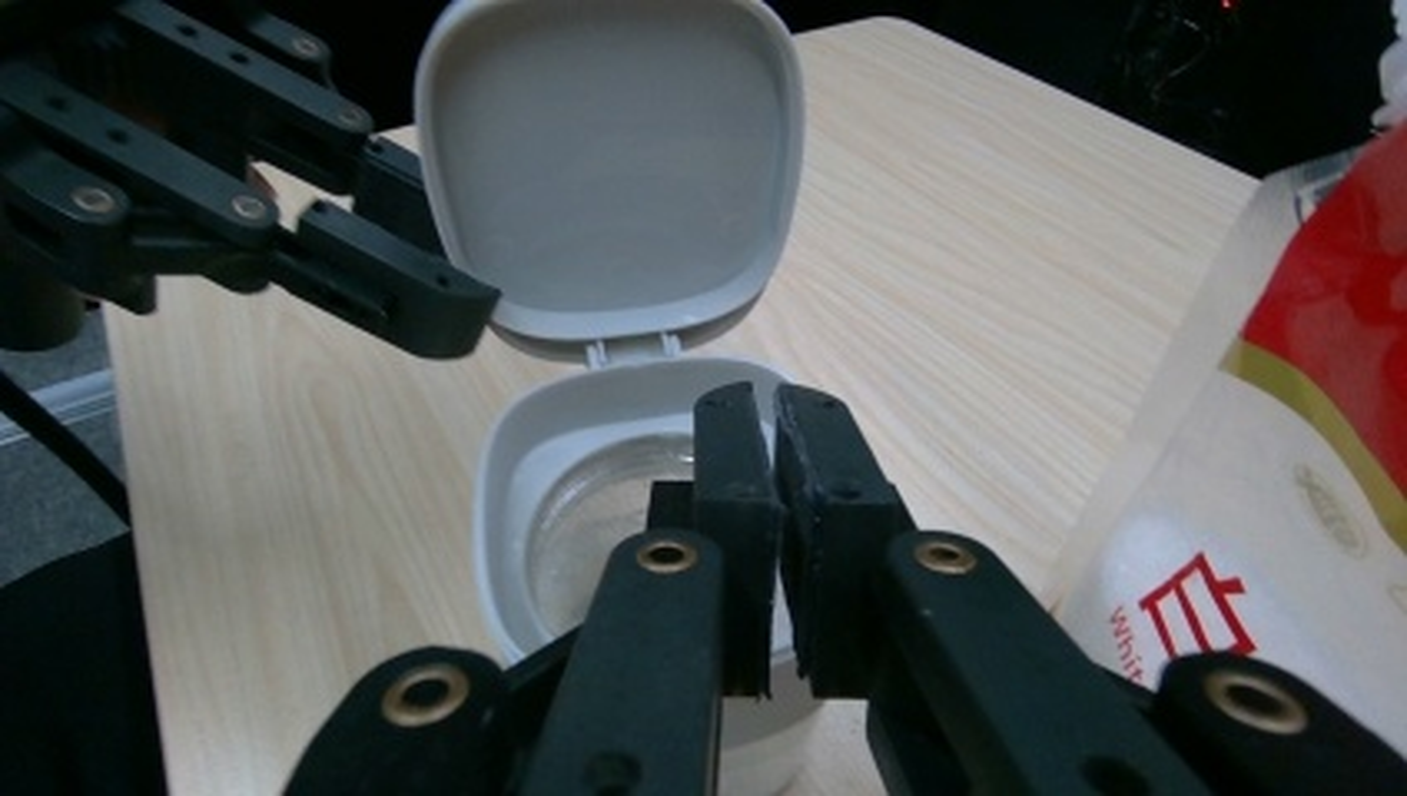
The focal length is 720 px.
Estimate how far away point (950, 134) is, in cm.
46.7
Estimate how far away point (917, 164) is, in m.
0.439
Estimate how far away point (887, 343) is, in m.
0.326
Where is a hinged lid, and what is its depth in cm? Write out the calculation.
Pixel: (608, 107)
Endpoints: (426, 179), (798, 179)
Size in the image = 798 - 426 = 372 px
Physical size: about 7.8 cm
Distance = focal length * physical size / size in the image = 720 * 7.8 / 372 = 15.1 cm
